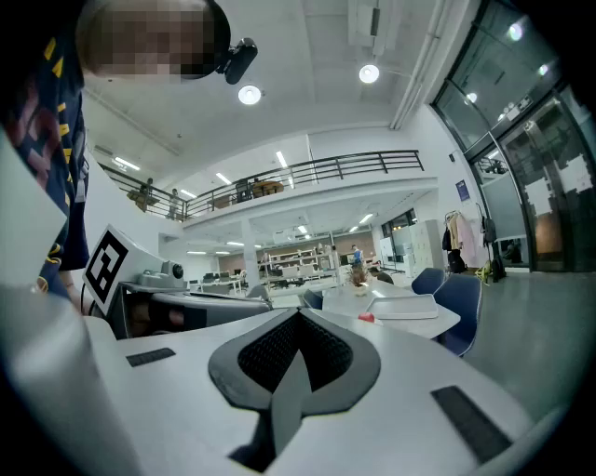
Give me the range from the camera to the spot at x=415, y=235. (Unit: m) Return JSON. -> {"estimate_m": 3.66}
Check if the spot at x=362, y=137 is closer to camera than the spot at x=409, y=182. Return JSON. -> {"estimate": false}
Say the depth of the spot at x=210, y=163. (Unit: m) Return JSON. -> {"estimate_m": 4.11}
